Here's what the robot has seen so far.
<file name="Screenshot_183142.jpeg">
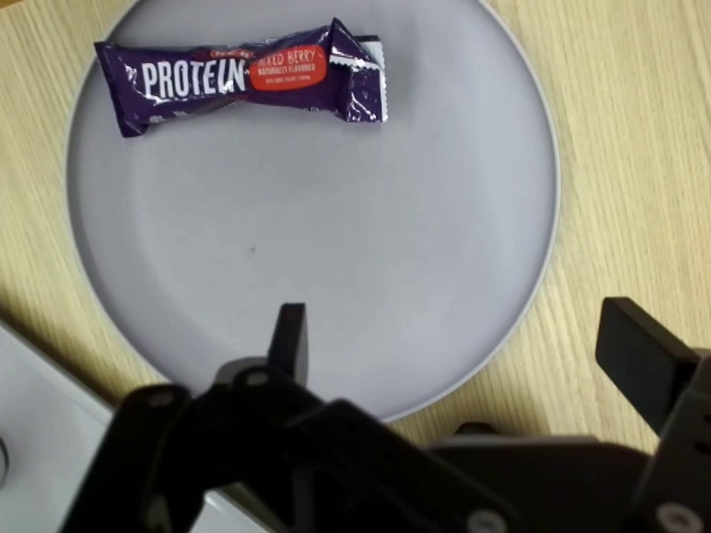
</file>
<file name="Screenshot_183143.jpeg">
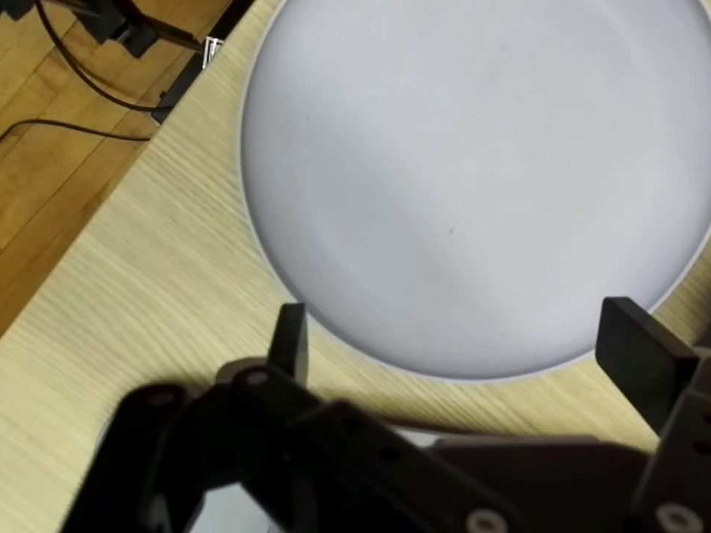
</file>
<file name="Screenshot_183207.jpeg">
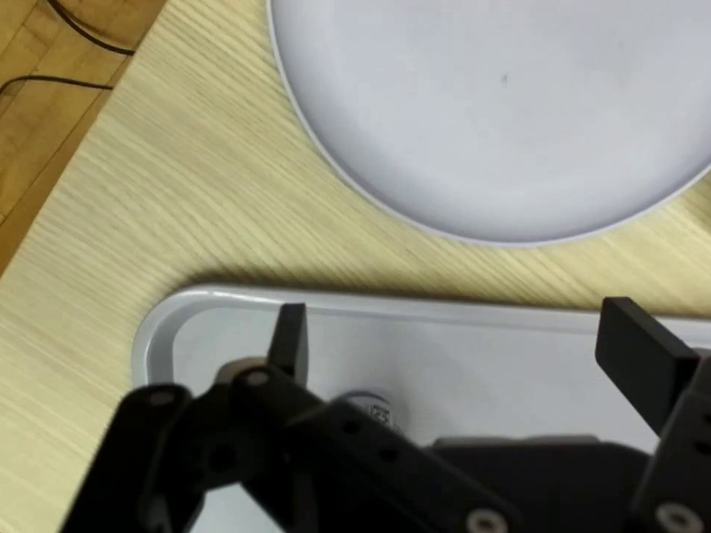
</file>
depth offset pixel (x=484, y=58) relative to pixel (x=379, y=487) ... 21 centimetres
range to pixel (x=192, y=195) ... 32 centimetres
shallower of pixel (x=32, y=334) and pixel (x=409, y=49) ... pixel (x=409, y=49)
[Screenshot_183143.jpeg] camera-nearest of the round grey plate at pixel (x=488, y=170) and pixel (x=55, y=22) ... the round grey plate at pixel (x=488, y=170)
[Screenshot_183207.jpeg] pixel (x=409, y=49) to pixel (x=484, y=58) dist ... 4 centimetres
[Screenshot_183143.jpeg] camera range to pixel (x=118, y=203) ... 33 centimetres
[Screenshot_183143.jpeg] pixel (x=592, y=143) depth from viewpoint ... 30 centimetres
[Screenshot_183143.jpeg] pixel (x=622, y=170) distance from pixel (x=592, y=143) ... 2 centimetres
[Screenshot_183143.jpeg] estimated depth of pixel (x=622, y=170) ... 30 centimetres
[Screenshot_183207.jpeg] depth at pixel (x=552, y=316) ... 32 centimetres
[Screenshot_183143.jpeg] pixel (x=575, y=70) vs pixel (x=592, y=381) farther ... pixel (x=592, y=381)
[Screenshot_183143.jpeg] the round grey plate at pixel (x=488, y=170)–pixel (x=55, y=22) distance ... 104 centimetres
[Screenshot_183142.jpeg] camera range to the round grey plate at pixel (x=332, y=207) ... 30 centimetres
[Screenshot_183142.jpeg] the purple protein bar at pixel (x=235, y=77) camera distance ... 27 centimetres
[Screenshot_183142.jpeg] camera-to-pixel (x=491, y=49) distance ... 28 centimetres
